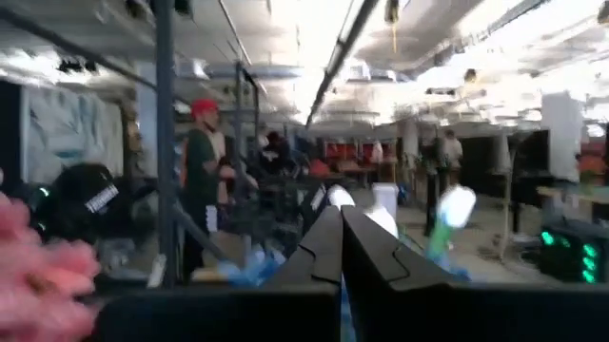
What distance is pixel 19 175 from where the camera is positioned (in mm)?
2343

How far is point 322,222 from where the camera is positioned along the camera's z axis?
0.087 meters

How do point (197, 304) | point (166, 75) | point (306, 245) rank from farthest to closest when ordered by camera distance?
point (166, 75) > point (306, 245) > point (197, 304)

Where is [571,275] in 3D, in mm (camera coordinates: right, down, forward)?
(2696, 1068, 3066)

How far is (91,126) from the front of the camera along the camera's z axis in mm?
2971

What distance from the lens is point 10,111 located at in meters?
2.273

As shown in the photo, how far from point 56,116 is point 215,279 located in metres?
2.642

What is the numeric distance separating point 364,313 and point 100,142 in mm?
3655

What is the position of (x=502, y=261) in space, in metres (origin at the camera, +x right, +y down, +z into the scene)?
(2.414, 1.112, 3.696)

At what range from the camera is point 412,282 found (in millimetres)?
57

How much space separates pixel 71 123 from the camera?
2751 mm

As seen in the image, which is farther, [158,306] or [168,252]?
[168,252]

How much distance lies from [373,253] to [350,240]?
0.014 metres

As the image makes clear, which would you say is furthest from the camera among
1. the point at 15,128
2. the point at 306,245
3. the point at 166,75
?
the point at 15,128

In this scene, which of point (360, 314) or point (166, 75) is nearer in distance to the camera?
point (360, 314)

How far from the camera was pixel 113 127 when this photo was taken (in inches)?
128.25

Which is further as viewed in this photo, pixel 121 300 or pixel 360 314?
pixel 360 314

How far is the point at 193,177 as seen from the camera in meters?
2.251

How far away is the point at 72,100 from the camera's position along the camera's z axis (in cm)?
276.0

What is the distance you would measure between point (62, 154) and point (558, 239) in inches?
195.51

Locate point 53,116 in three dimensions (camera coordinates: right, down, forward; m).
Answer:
(-2.119, -0.456, 2.578)

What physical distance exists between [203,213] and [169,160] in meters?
1.569

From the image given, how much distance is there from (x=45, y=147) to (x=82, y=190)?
474 mm
